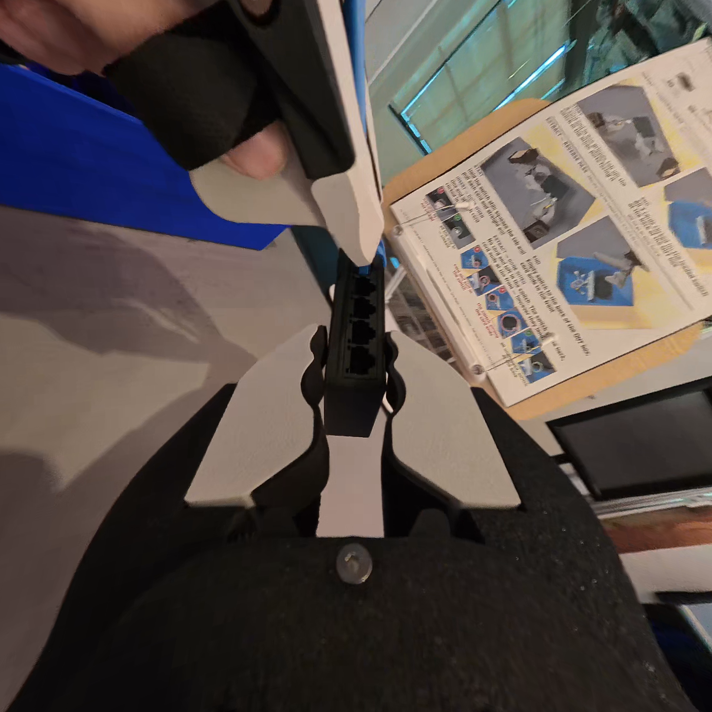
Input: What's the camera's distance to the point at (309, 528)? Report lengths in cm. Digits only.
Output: 24.5
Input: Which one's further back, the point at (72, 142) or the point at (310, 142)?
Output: point at (72, 142)
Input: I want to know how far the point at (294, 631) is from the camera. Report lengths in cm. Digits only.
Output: 4.1
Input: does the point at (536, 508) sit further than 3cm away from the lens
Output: Yes
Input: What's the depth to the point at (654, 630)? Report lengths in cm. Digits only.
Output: 181.1
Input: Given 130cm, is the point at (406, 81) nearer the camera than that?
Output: No
